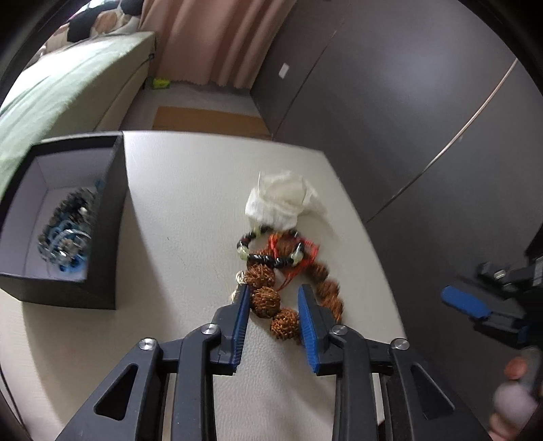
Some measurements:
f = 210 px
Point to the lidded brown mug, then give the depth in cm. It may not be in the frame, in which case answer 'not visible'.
not visible
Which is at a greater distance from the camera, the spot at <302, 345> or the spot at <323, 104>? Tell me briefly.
Probably the spot at <323, 104>.
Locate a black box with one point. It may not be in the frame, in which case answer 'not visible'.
<112, 217>
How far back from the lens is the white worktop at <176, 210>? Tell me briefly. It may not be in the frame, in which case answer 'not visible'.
16.8 centimetres, roughly.
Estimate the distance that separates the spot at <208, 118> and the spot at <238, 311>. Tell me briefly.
It's about 120.5 centimetres.
